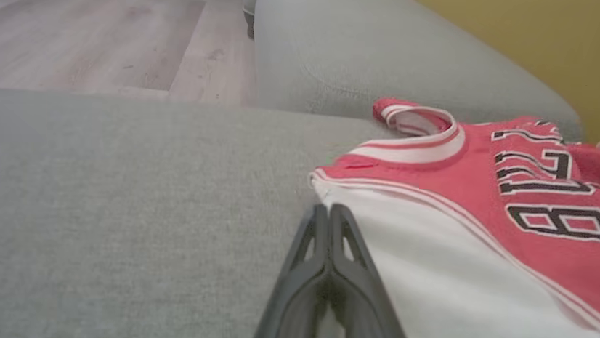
**In the actual world, pixel 237,238 is how far from the sleeve @ 479,317? Report lengths in mm.**
114

**Could you estimate how far the sleeve @ 479,317 is from the camera? Report lengths in mm.**
125

**Which one is closer up, pixel 548,331 or pixel 237,238?**
pixel 548,331

